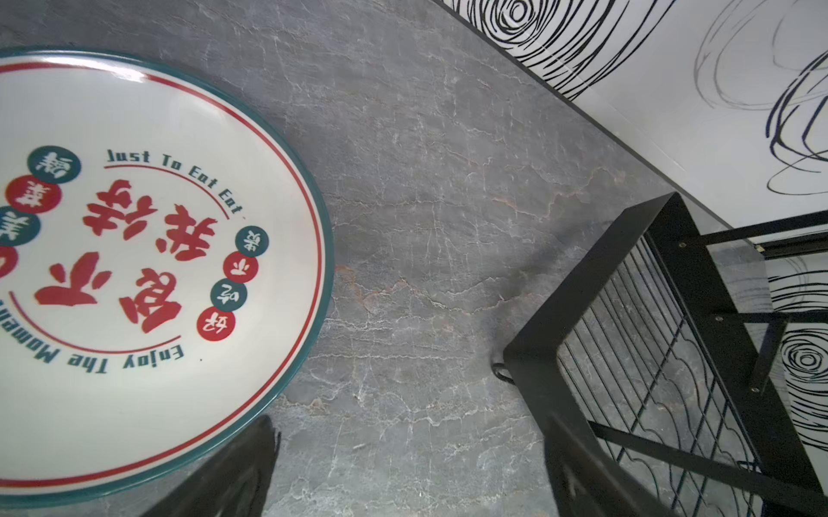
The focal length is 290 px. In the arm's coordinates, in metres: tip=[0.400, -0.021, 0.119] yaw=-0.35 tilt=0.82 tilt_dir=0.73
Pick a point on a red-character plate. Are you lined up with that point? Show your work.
Red-character plate: at (135, 269)
Spot straight below the gripper: (335, 379)
Error right in the image: about -0.111 m
Error up in the image: about 0.059 m
Image right, in the arm's axes = (cos(yaw), sin(yaw)) = (cos(-0.35), sin(-0.35)) = (0.939, -0.343)
Image up, in the arm's axes = (-sin(yaw), cos(yaw)) = (0.343, 0.939)
Move = error right * image right + error up * image up = -0.111 * (0.939, -0.343) + 0.059 * (0.343, 0.939) = (-0.084, 0.093) m
Goal = tip + move = (0.400, -0.021) + (-0.084, 0.093) = (0.316, 0.072) m
Distance to move = sqrt((-0.084)^2 + 0.093^2) = 0.125 m
Lined up (within 0.02 m)? 0.125 >= 0.02, so no
